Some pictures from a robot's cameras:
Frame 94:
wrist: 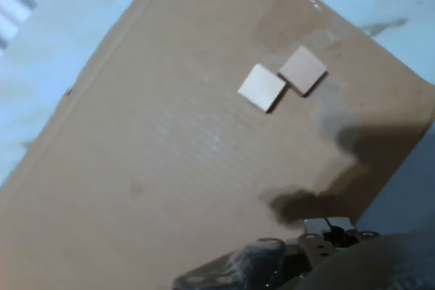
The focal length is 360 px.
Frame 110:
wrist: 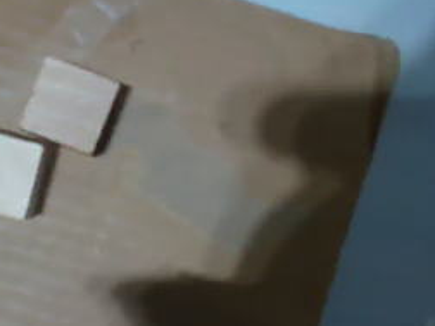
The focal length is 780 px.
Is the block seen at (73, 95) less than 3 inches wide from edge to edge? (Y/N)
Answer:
Y
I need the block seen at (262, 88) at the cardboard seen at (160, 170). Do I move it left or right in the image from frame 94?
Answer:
left
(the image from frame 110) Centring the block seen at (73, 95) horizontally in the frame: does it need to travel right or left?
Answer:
right
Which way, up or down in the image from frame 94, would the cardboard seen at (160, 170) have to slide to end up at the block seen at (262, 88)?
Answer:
up
